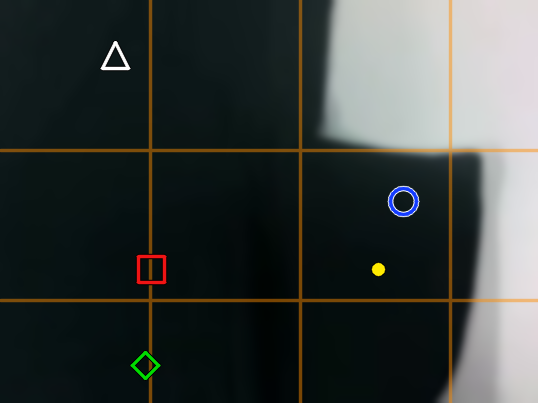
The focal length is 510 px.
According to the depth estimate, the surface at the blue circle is 0.217 m from the camera.
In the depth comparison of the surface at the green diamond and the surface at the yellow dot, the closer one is the surface at the yellow dot.
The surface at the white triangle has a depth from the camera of 0.344 m.
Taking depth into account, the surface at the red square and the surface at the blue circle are 0.141 m apart.
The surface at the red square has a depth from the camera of 0.278 m.
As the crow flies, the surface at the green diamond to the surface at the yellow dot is 0.132 m.
